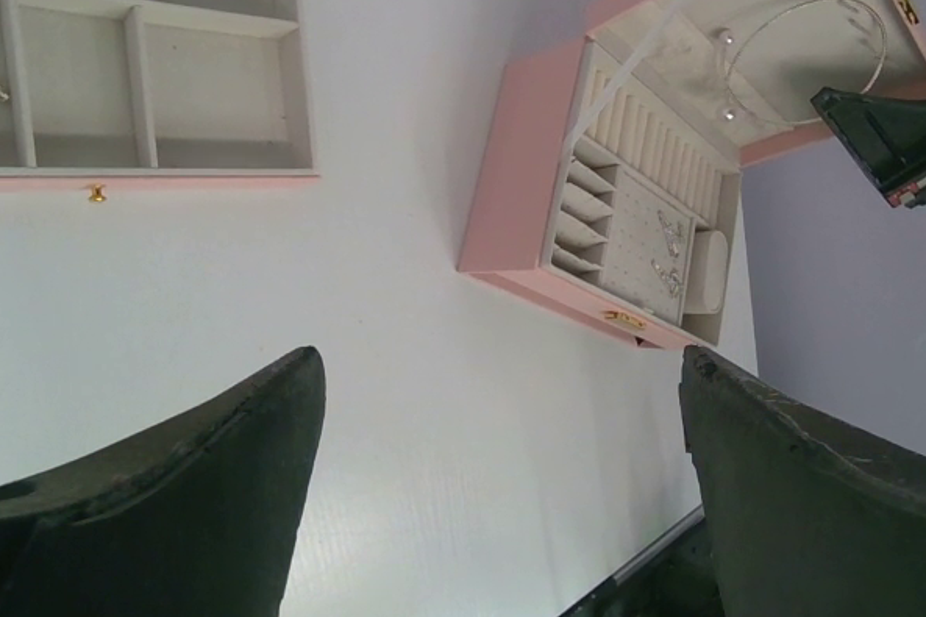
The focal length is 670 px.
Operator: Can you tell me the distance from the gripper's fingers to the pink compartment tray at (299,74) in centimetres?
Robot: ~28.7cm.
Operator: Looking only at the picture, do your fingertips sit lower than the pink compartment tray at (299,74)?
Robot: Yes.
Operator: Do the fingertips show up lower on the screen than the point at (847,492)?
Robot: No.
